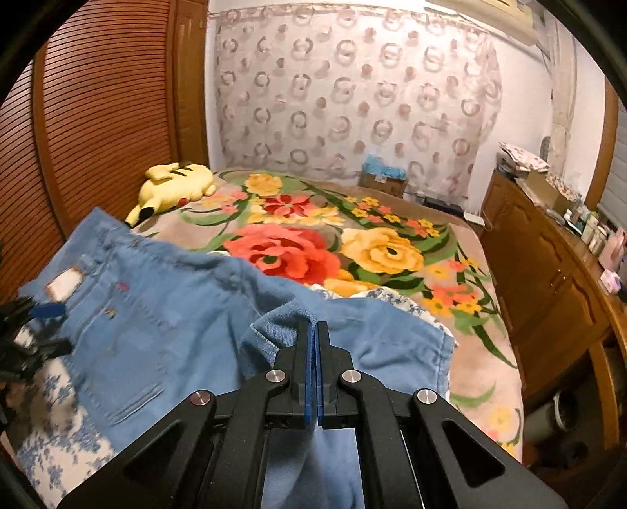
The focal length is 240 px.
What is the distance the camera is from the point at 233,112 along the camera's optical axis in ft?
5.461

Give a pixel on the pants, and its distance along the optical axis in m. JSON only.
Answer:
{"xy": [157, 313], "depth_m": 0.272}

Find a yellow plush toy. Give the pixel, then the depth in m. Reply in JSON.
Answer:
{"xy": [176, 186], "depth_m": 0.887}

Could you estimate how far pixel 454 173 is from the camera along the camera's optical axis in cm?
150.7

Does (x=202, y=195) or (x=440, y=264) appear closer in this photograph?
(x=440, y=264)

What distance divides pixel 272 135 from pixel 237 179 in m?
0.802

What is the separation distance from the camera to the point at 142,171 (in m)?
0.847

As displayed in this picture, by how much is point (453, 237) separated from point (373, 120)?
3.521 ft

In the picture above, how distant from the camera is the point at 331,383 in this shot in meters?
0.078

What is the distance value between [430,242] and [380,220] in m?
0.241

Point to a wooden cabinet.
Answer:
(549, 274)

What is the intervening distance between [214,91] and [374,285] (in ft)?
6.656

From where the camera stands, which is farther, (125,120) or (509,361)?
(125,120)

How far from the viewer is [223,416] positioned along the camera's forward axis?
0.207 feet

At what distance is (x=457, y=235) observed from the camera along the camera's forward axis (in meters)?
1.015

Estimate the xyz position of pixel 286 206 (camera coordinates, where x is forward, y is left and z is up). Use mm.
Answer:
(1056, 107, 281)

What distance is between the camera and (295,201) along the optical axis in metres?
1.093

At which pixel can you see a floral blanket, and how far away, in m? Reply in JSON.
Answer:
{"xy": [353, 243], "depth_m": 0.885}

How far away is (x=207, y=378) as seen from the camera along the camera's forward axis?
0.214 metres

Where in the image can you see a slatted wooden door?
[98, 118]

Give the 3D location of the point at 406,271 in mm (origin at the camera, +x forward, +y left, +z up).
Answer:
(796, -328, -7)

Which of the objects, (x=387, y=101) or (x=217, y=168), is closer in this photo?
(x=387, y=101)
